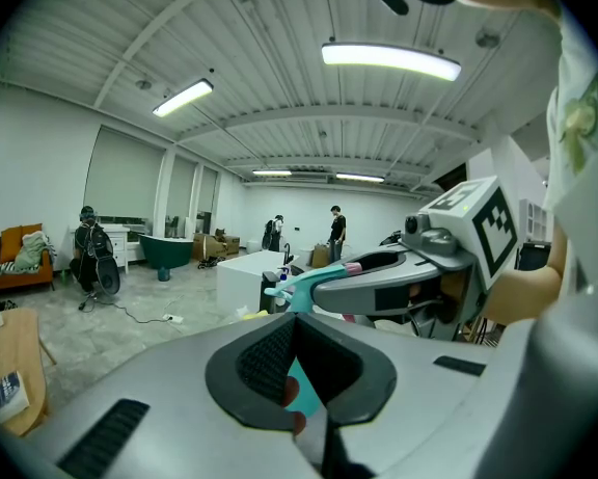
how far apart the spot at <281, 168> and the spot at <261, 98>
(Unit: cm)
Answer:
Approximately 241 centimeters.
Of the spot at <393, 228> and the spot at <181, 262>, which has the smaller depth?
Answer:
The spot at <181, 262>.
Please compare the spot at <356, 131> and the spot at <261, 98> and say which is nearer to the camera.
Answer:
The spot at <261, 98>.
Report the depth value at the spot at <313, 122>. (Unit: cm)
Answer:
Approximately 210 centimeters.
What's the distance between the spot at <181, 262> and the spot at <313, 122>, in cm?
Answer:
Approximately 347 centimeters.
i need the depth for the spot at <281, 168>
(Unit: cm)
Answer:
Approximately 403 centimeters.
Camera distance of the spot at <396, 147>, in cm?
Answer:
Approximately 234 centimeters.
